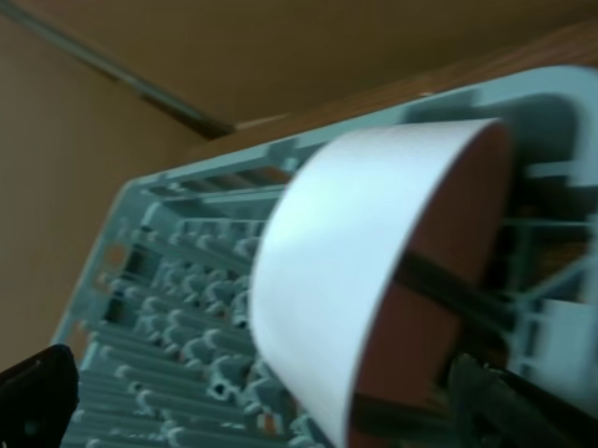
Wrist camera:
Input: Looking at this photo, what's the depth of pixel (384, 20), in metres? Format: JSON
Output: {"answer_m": 0.288}
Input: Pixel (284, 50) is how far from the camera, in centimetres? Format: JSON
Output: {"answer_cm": 37.1}
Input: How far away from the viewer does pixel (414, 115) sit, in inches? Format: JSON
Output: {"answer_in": 6.6}
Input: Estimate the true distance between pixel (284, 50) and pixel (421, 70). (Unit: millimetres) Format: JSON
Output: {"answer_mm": 124}
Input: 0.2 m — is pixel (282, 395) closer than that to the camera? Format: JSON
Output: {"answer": false}
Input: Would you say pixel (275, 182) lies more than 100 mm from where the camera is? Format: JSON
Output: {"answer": true}
